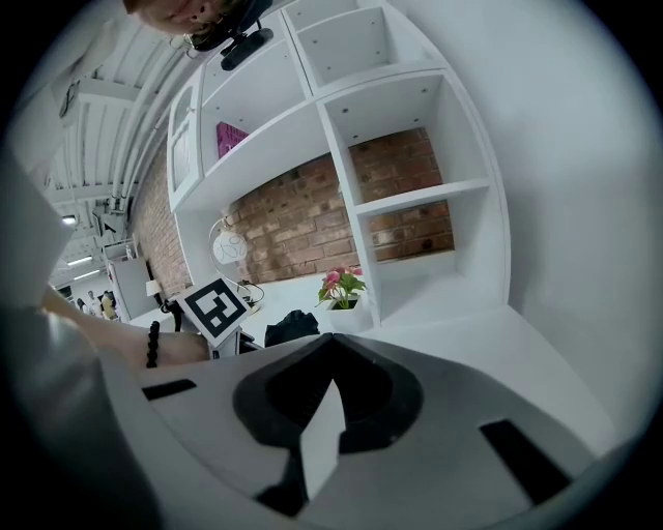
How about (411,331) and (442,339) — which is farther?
(411,331)

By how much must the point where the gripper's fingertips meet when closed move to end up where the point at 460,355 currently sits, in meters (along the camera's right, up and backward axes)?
(0.217, -0.108, -0.089)

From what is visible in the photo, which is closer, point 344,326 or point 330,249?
point 344,326

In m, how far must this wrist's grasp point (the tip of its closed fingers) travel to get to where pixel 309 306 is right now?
0.480

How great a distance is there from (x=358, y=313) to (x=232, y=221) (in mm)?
858

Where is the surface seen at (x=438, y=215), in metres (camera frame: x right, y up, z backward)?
(0.381, 0.162, -0.504)

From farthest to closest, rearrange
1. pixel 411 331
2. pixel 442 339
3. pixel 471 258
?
pixel 471 258
pixel 411 331
pixel 442 339

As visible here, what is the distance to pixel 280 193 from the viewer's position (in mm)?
663

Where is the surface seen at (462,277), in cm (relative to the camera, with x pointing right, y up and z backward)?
(37.6, -5.4, -38.5)

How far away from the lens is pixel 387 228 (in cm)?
57.0

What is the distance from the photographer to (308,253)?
0.695 m

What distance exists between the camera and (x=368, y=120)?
1.063 ft

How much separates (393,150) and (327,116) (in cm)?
35.5

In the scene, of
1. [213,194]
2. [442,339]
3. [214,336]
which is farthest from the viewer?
[213,194]

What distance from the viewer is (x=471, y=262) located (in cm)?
33.1

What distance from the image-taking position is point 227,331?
14.9 cm

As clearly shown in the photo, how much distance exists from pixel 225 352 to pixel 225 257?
1.662 feet

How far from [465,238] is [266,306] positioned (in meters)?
0.759

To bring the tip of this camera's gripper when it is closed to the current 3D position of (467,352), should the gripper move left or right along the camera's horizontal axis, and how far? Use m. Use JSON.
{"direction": "right", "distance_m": 0.231}

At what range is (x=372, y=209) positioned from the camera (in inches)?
10.66

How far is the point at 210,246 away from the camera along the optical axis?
25.18 inches

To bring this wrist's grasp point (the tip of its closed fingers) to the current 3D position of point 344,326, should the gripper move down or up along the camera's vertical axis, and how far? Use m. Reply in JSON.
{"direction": "down", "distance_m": 0.097}

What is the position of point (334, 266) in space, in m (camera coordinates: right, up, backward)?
(-0.005, -0.030, -0.673)

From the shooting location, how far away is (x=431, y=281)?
434mm

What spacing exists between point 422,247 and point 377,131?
42.9 centimetres

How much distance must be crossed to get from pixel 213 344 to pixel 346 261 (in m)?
0.557

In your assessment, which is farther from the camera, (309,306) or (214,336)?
(309,306)
